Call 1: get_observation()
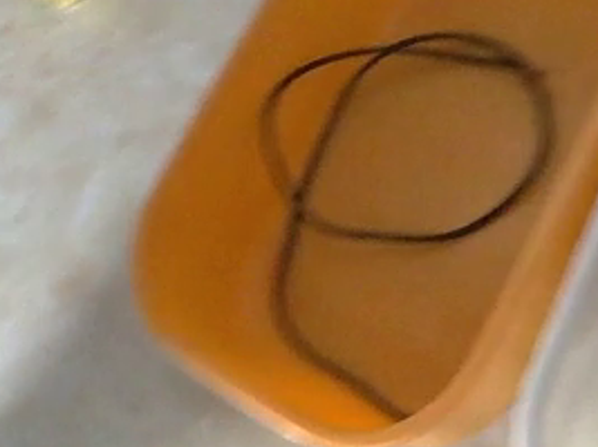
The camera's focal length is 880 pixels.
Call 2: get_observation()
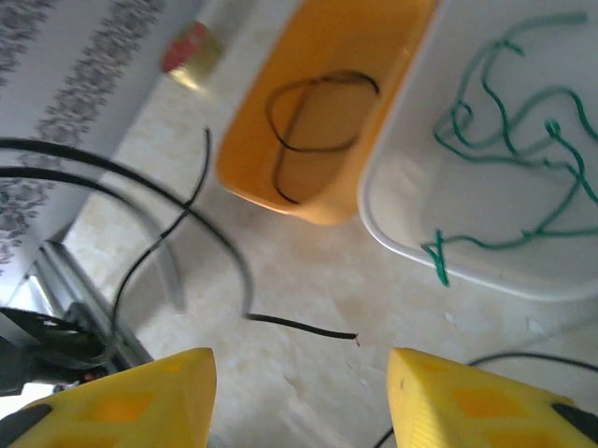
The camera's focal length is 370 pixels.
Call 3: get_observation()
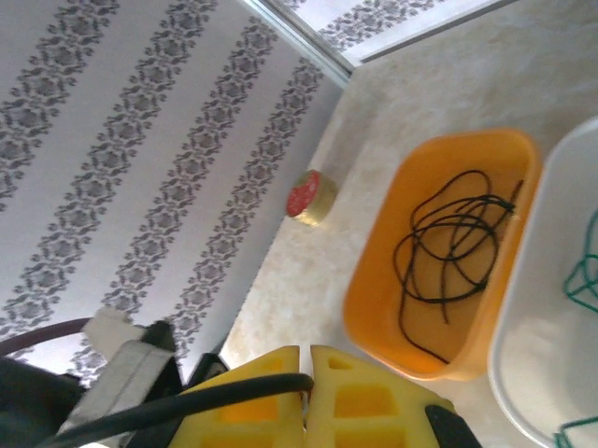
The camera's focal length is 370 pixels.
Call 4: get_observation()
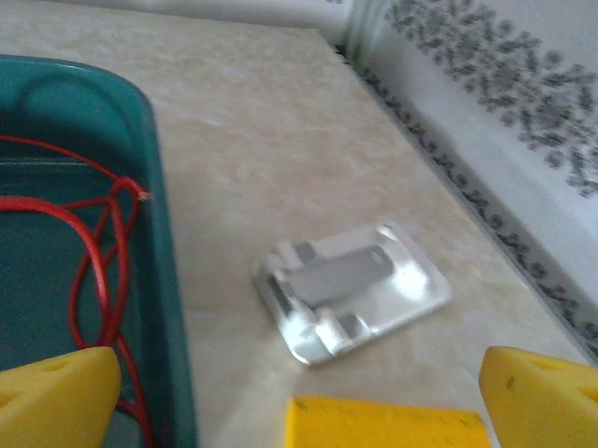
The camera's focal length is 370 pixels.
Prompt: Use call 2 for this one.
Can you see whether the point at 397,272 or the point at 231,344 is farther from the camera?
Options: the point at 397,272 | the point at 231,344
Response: the point at 231,344

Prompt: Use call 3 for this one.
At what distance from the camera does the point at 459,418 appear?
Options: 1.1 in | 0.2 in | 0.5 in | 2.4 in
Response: 2.4 in

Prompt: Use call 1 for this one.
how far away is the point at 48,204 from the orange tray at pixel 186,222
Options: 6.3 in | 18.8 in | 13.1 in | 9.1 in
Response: 6.3 in

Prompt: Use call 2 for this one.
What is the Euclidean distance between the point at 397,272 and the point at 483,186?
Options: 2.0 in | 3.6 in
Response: 3.6 in

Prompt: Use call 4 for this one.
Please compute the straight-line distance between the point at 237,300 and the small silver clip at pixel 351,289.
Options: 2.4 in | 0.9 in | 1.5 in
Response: 2.4 in

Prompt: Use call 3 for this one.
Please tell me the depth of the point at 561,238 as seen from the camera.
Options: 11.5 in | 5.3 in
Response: 11.5 in

